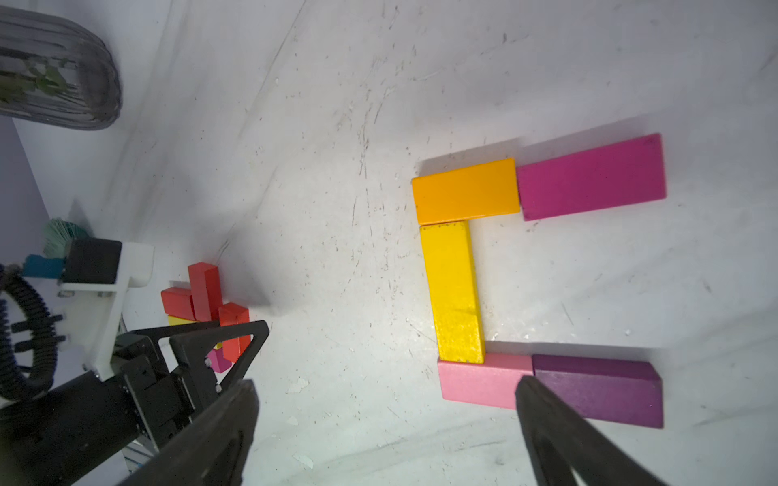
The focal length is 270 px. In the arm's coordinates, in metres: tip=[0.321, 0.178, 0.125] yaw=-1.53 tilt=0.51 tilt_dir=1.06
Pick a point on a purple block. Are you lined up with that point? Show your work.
Purple block: pixel (612, 390)
Going straight down, the gripper lands at: (448, 292)
Error right in the picture: about 0.092 m
Error up in the picture: about -0.039 m
Picture right, in the arm's axes = (cos(yaw), sin(yaw)) = (cos(-1.53), sin(-1.53)) = (0.041, -0.999)
Picture up, in the arm's axes = (-sin(yaw), cos(yaw)) = (0.999, 0.041)
Move = error right * picture right + error up * picture up = 0.092 * (0.041, -0.999) + (-0.039) * (0.999, 0.041) = (-0.035, -0.094) m
Goal = tip + move = (0.321, 0.178) + (-0.035, -0.094) = (0.286, 0.084) m
Length of the move = sqrt((-0.035)^2 + (-0.094)^2) = 0.100 m
Lined up (within 0.02 m)? 0.100 >= 0.02, so no
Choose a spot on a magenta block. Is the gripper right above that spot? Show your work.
Magenta block: pixel (612, 176)
Going straight down, the gripper lands at: (448, 292)
Error right in the picture: about 0.076 m
Error up in the picture: about 0.070 m
Picture right, in the arm's axes = (cos(yaw), sin(yaw)) = (cos(-1.53), sin(-1.53)) = (0.041, -0.999)
Picture up, in the arm's axes = (-sin(yaw), cos(yaw)) = (0.999, 0.041)
Move = error right * picture right + error up * picture up = 0.076 * (0.041, -0.999) + 0.070 * (0.999, 0.041) = (0.073, -0.073) m
Goal = tip + move = (0.321, 0.178) + (0.073, -0.073) = (0.394, 0.105) m
Length of the move = sqrt(0.073^2 + (-0.073)^2) = 0.103 m
Lined up (within 0.02 m)? 0.103 >= 0.02, so no
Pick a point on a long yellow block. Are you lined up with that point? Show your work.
Long yellow block: pixel (447, 248)
Going straight down, the gripper lands at: (448, 292)
Error right in the picture: about -0.002 m
Error up in the picture: about 0.028 m
Picture right, in the arm's axes = (cos(yaw), sin(yaw)) = (cos(-1.53), sin(-1.53)) = (0.041, -0.999)
Picture up, in the arm's axes = (-sin(yaw), cos(yaw)) = (0.999, 0.041)
Move = error right * picture right + error up * picture up = -0.002 * (0.041, -0.999) + 0.028 * (0.999, 0.041) = (0.028, 0.003) m
Goal = tip + move = (0.321, 0.178) + (0.028, 0.003) = (0.349, 0.181) m
Length of the move = sqrt(0.028^2 + 0.003^2) = 0.028 m
Lined up (within 0.02 m)? 0.028 >= 0.02, so no
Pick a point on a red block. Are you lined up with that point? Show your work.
Red block: pixel (204, 274)
Going straight down, the gripper lands at: (448, 292)
Error right in the picture: about -0.257 m
Error up in the picture: about -0.026 m (as if seen from straight overhead; perspective puts the point's pixel above the landing spot)
Picture right, in the arm's axes = (cos(yaw), sin(yaw)) = (cos(-1.53), sin(-1.53)) = (0.041, -0.999)
Picture up, in the arm's axes = (-sin(yaw), cos(yaw)) = (0.999, 0.041)
Move = error right * picture right + error up * picture up = -0.257 * (0.041, -0.999) + (-0.026) * (0.999, 0.041) = (-0.037, 0.256) m
Goal = tip + move = (0.321, 0.178) + (-0.037, 0.256) = (0.284, 0.434) m
Length of the move = sqrt((-0.037)^2 + 0.256^2) = 0.259 m
Lined up (within 0.02 m)? 0.259 >= 0.02, so no
